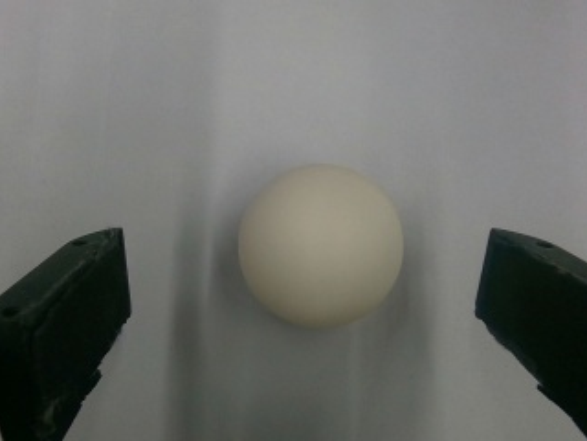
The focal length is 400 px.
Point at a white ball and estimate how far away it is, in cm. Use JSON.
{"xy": [320, 236], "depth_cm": 8.7}
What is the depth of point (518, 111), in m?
0.127
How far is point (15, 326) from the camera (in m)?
0.058
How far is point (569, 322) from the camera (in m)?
0.068
